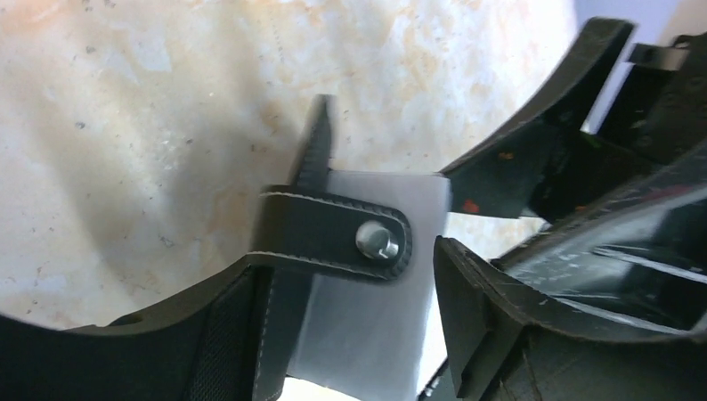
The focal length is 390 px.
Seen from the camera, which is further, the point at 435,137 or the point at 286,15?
the point at 435,137

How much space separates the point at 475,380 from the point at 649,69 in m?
0.161

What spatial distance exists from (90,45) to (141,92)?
20 mm

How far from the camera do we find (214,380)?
0.279 ft

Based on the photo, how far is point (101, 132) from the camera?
133 millimetres

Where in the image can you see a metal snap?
(377,241)

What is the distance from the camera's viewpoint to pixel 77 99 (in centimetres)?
12.8

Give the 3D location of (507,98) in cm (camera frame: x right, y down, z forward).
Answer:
(14.7, -9.7, 36.1)

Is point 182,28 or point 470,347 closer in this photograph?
point 470,347

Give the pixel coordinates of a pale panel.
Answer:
[369, 323]

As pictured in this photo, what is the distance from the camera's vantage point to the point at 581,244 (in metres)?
0.121

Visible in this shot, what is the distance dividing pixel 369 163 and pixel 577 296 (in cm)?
13.0

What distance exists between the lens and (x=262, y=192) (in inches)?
6.99

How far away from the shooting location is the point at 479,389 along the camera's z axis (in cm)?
9.7

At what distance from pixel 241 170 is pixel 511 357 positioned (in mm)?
132

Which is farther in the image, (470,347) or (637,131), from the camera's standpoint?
(637,131)

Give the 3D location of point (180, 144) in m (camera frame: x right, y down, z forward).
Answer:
(-0.068, -0.022, 0.152)

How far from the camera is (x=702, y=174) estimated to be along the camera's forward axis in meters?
0.115

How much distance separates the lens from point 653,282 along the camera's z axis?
5.46 inches
